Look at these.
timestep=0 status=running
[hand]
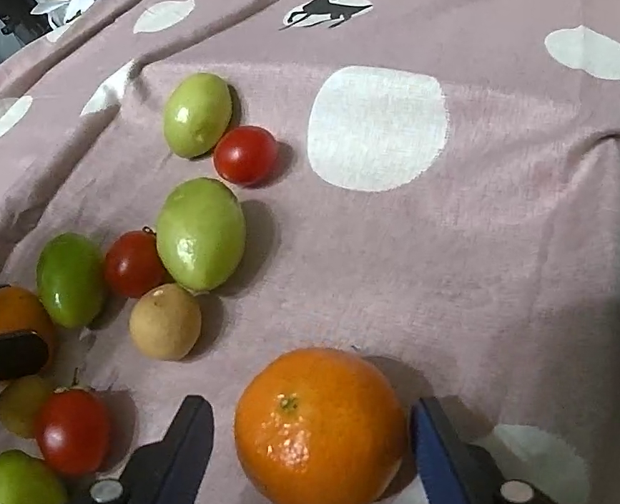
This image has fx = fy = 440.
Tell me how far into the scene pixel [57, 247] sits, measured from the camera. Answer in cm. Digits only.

16.9

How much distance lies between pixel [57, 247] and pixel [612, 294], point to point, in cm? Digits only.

20.8

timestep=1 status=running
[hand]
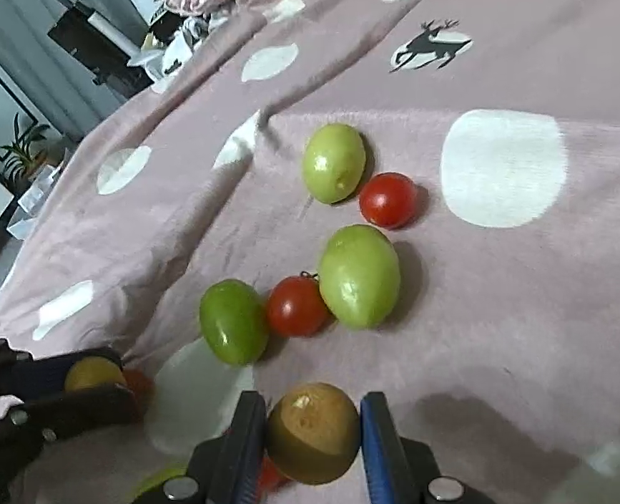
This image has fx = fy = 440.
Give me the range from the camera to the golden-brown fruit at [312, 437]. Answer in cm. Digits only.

10.6

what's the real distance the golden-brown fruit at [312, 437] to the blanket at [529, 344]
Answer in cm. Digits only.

9.7

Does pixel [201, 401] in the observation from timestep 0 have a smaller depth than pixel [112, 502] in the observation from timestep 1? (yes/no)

Yes.

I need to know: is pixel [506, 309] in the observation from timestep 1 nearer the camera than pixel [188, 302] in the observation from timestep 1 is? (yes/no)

Yes.

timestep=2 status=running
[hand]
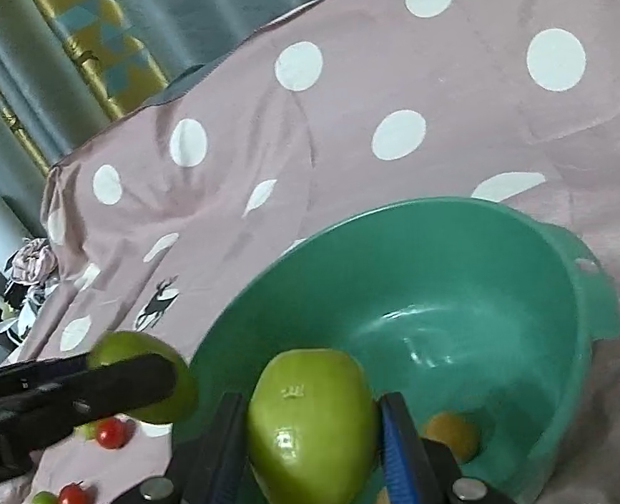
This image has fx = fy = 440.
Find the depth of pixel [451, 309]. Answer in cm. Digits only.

25.7

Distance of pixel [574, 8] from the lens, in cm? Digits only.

34.3

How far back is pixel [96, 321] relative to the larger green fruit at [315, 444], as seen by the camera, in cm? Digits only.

46.4

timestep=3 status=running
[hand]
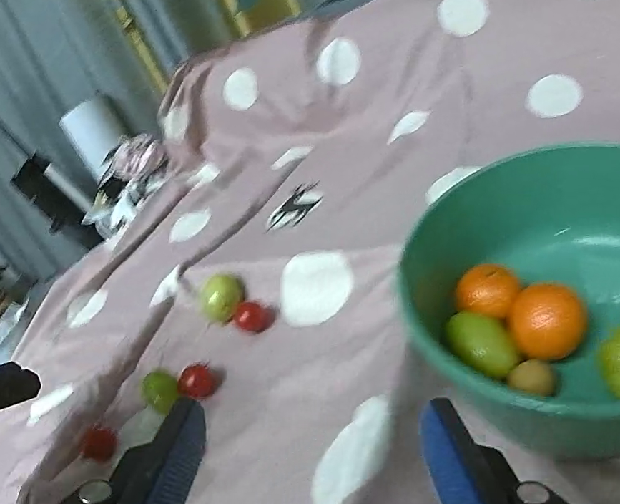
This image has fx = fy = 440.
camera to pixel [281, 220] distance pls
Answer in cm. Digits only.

51.5

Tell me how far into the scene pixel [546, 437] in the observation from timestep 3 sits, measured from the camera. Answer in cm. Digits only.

15.1

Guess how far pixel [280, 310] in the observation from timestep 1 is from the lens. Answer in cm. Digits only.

19.8

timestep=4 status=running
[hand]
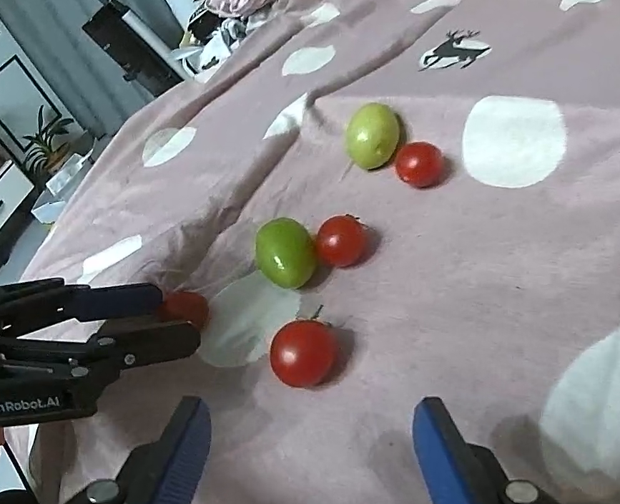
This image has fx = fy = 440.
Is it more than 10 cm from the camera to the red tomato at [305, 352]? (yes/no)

Yes.

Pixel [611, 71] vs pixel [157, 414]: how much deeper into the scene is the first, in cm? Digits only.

4.9

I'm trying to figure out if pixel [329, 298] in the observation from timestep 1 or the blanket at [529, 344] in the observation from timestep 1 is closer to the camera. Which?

blanket at [529, 344] in the observation from timestep 1

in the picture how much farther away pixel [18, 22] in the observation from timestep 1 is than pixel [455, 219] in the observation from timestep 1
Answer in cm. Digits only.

125.5

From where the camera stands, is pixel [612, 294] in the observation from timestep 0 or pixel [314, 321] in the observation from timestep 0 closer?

pixel [612, 294] in the observation from timestep 0

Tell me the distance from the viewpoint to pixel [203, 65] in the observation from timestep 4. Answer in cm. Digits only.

73.3

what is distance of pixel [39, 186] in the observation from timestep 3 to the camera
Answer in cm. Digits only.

133.0

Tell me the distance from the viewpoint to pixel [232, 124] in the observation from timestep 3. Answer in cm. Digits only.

75.1

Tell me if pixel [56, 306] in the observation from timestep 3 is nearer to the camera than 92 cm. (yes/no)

Yes.

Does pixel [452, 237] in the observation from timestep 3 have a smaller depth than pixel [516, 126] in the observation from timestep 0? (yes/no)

No.

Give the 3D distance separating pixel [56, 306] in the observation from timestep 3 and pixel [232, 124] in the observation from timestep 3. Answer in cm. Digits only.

42.7

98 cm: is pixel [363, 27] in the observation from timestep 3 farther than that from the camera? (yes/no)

No.

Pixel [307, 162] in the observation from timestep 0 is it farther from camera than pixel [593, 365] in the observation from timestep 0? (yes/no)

Yes.

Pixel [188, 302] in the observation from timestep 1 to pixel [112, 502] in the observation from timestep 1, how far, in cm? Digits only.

12.3

